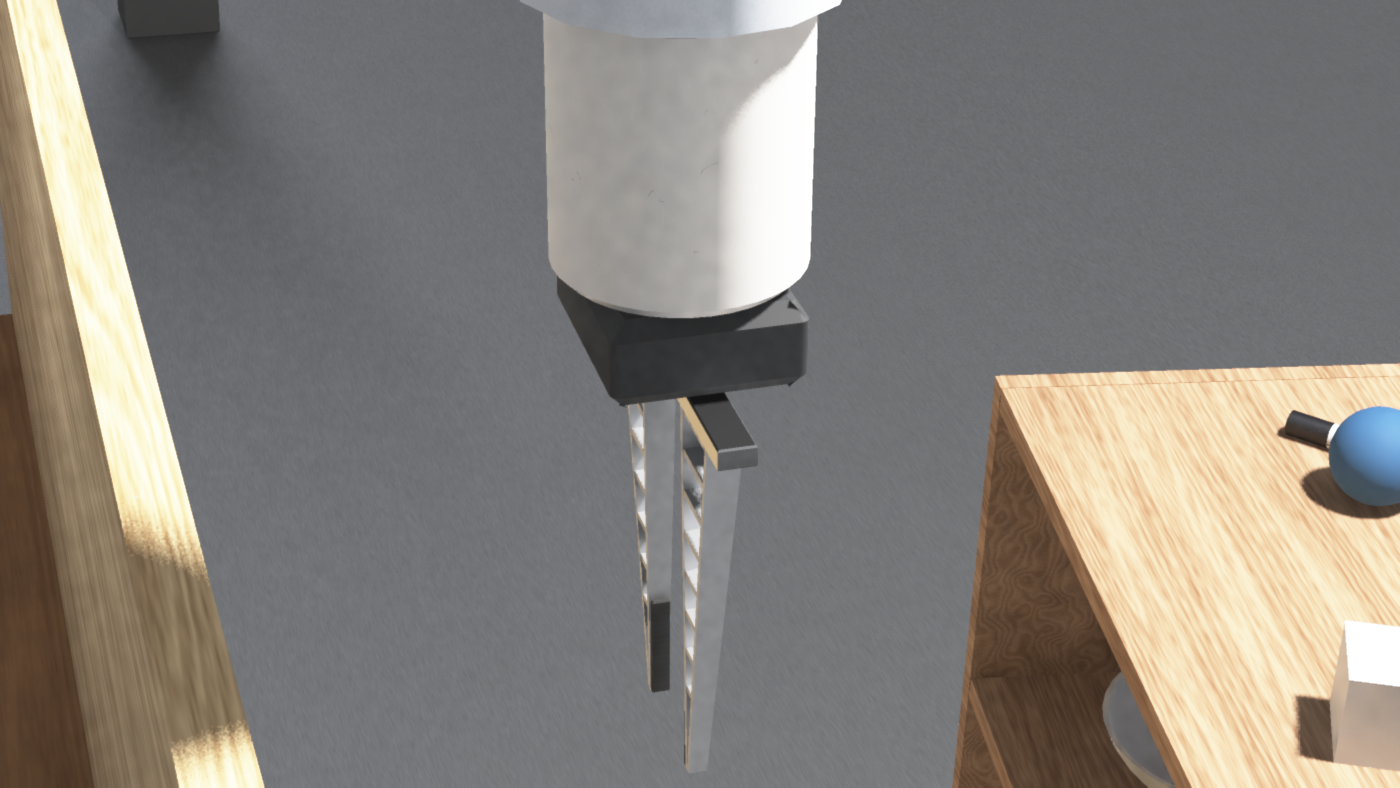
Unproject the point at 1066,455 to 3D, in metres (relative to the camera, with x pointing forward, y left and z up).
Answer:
(1.403, -0.199, -0.033)

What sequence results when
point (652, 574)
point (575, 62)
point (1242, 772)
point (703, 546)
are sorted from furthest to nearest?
point (1242, 772)
point (652, 574)
point (703, 546)
point (575, 62)

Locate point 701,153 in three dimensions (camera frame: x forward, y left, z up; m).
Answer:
(0.611, 0.000, 0.057)

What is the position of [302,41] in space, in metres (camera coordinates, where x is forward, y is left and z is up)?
(4.097, 0.629, 0.558)

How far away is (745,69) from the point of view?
0.60 m

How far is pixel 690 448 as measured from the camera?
26.15 inches

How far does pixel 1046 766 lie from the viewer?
1490mm

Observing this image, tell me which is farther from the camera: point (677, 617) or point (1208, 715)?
point (677, 617)

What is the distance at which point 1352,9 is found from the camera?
440.4cm

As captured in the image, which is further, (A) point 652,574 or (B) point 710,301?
(A) point 652,574

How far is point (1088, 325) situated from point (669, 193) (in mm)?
2764

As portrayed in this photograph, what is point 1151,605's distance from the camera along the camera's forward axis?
4.188 feet

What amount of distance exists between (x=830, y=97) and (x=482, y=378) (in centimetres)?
104.3

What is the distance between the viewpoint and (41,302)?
1.12m

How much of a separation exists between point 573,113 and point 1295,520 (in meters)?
0.82

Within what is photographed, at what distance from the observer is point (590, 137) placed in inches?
24.29

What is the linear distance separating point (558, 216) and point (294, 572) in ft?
7.11

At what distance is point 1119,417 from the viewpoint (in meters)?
1.44

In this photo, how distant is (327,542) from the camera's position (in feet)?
9.22

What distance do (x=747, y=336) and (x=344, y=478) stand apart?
2.33 meters

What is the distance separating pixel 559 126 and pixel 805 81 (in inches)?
2.38

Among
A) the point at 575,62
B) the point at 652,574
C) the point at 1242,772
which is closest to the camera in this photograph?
the point at 575,62

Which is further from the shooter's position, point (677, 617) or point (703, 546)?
point (677, 617)
